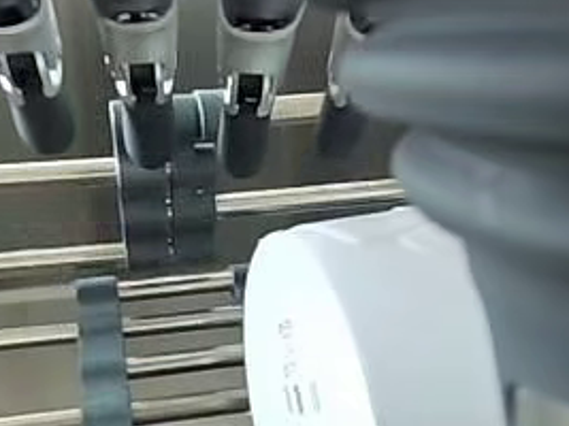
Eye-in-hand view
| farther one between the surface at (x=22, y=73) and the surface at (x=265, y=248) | the surface at (x=22, y=73) |
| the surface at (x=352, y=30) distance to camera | 11.6 cm |
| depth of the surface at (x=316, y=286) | 8.4 cm |
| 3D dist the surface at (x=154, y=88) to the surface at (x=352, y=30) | 6.5 cm |
